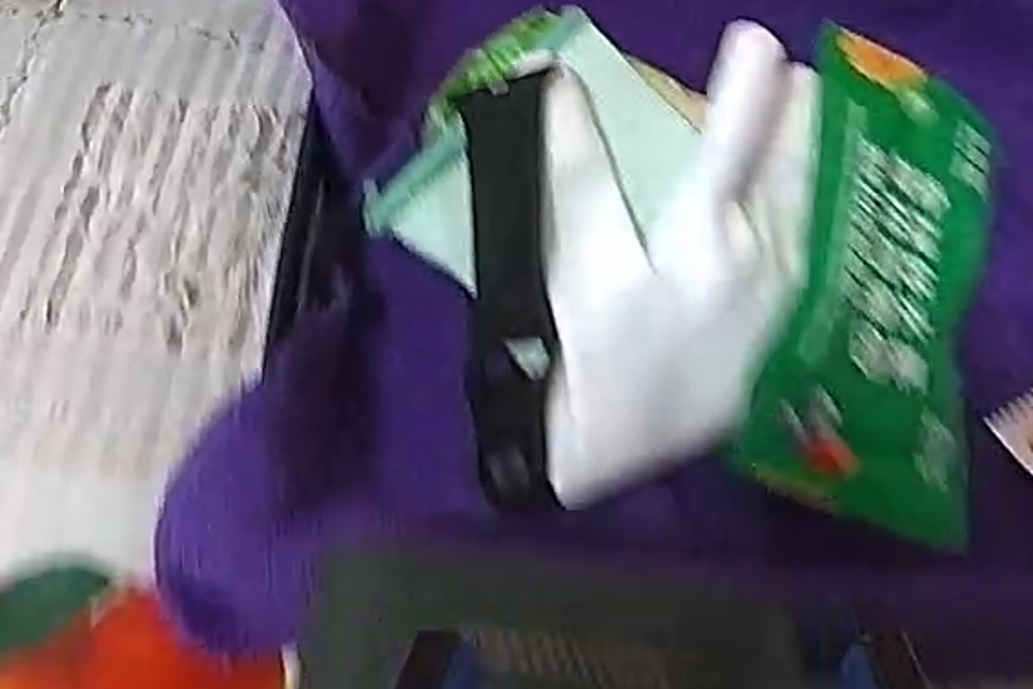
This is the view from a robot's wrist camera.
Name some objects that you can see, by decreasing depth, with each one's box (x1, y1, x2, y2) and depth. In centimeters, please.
- green snack packet: [732, 27, 995, 552], 24.0 cm
- black strap: [455, 69, 557, 512], 23.1 cm

